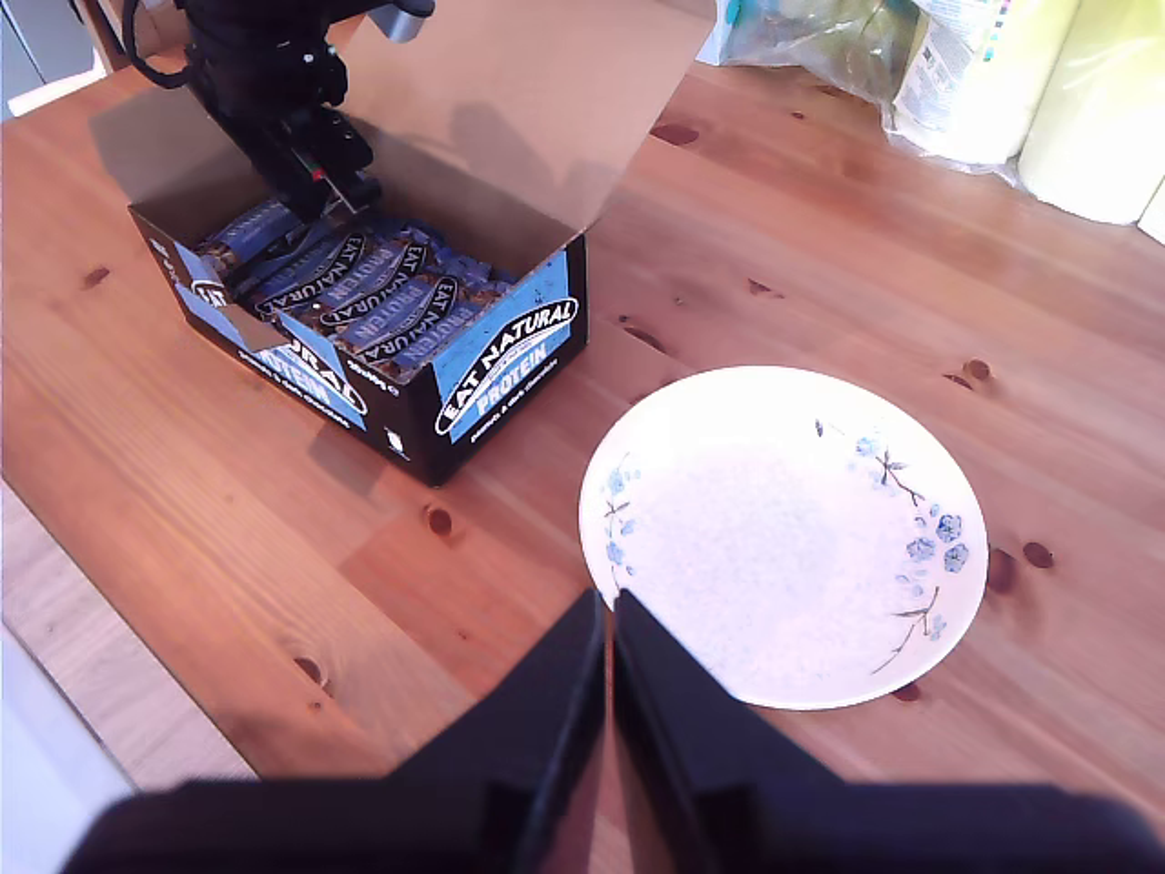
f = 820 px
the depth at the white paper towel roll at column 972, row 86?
580 mm.

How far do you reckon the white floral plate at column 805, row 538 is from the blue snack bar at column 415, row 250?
317 mm.

